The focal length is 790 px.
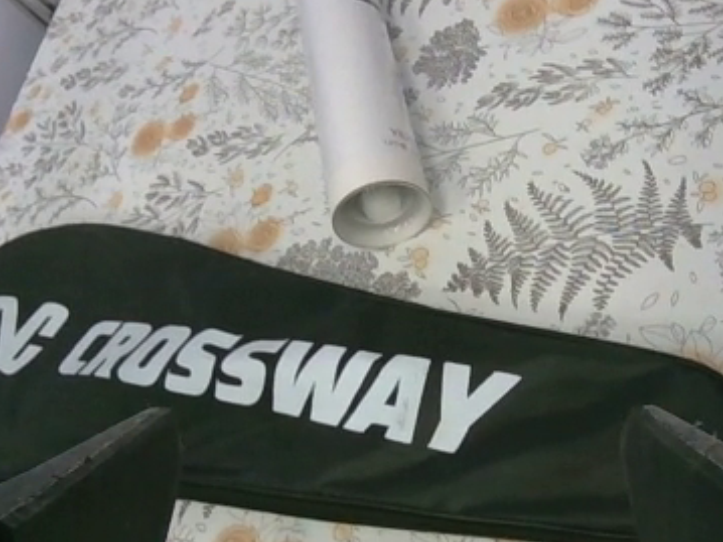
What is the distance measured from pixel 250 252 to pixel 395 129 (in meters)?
0.159

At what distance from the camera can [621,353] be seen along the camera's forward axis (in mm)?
402

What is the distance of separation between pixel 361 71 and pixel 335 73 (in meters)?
0.020

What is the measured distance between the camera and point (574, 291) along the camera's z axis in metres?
0.458

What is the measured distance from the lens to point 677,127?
0.473 m

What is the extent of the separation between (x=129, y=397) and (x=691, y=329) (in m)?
0.366

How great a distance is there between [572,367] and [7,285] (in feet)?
1.719

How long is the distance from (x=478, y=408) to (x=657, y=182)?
0.175 m

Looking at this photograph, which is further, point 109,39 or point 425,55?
point 109,39

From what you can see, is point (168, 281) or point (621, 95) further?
point (168, 281)

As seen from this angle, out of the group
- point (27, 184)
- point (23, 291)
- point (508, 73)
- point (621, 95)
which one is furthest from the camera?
point (27, 184)

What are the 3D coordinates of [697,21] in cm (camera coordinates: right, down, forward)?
(21.4, -15.9, 50.1)

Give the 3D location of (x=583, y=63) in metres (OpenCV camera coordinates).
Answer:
(0.149, -0.139, 0.533)

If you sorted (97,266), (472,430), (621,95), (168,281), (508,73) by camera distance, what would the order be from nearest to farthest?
(472,430)
(621,95)
(508,73)
(168,281)
(97,266)

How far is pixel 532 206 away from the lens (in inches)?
19.65

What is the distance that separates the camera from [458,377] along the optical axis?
1.414 feet

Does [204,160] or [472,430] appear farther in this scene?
[204,160]

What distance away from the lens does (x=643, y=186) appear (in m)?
0.467

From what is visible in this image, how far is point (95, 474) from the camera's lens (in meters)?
0.113

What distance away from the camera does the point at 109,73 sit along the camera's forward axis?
83.3cm

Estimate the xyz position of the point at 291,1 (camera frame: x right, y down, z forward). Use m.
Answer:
(-0.062, -0.241, 0.731)

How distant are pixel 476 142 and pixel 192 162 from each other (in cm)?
26.9

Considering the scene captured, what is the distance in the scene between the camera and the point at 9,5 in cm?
96.7
